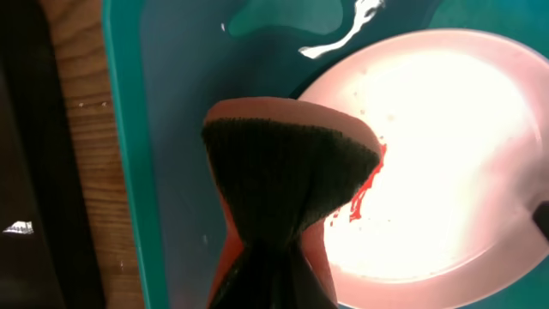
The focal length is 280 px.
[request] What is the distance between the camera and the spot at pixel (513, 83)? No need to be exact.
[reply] about 16 cm
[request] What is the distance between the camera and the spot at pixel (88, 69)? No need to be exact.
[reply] about 17 cm
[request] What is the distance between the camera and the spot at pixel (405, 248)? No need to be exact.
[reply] about 20 cm
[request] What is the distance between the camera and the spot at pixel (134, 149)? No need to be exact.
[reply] about 18 cm
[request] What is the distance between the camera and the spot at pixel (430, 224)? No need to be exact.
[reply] about 19 cm
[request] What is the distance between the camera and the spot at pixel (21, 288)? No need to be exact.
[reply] about 23 cm
